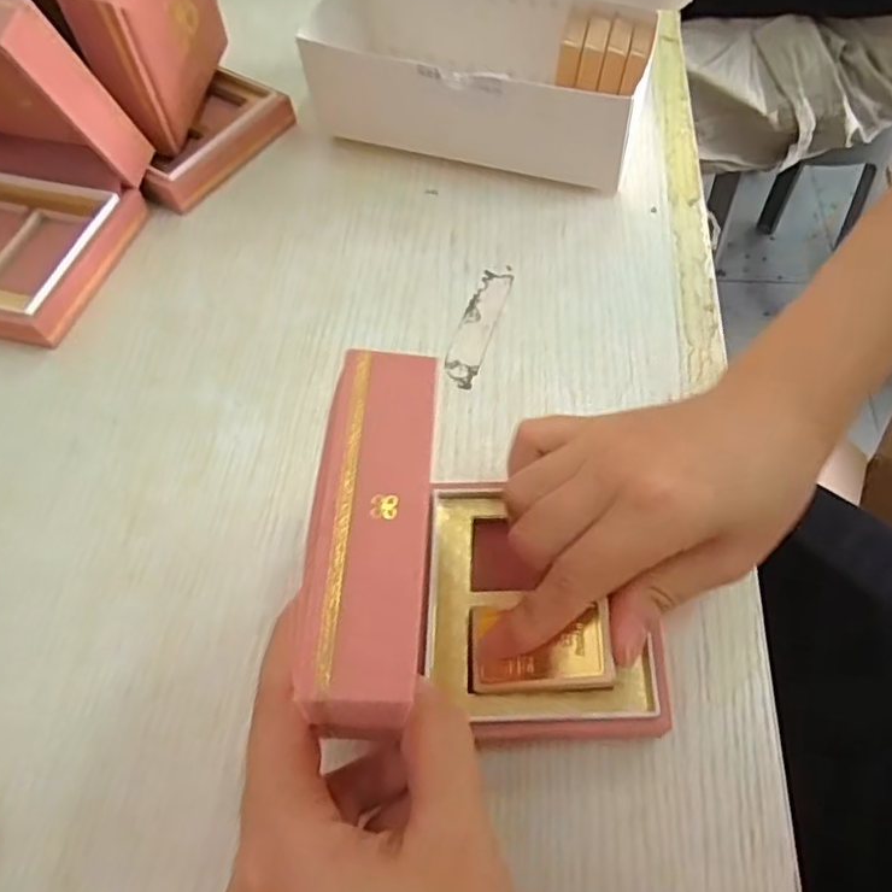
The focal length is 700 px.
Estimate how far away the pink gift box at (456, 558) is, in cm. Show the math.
Opposite edges: (390, 351), (390, 739)
Real size: about 11.7 cm
Size in pixels = 739 - 351 = 388 px
Distance = focal length * real size / size in pixels = 700 * 11.7 / 388 = 21.1 cm
